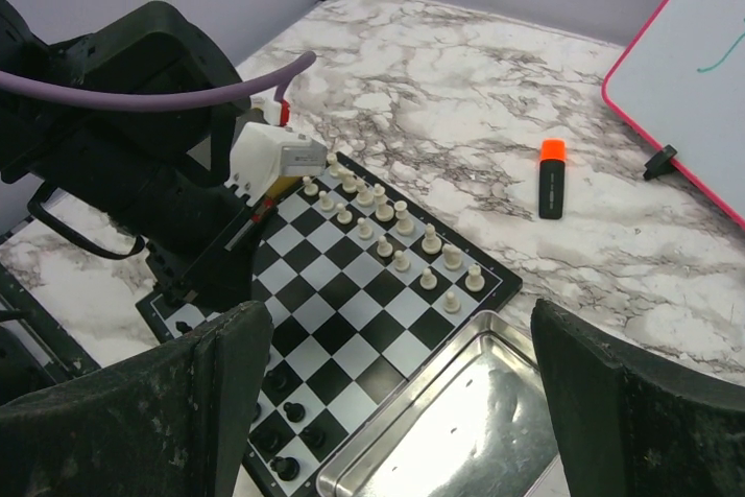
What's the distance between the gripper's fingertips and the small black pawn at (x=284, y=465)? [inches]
roughly 10.2 inches
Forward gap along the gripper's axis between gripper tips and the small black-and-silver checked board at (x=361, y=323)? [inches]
roughly 5.5 inches
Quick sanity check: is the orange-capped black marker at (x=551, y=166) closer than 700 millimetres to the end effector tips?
yes
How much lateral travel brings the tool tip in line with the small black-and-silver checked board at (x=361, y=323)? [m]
left by 0.044 metres
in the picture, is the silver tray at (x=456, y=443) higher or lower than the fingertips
lower
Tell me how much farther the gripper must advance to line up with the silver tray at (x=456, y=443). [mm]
roughly 35 millimetres
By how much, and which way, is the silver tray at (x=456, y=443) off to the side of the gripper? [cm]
right by 3.9 centimetres
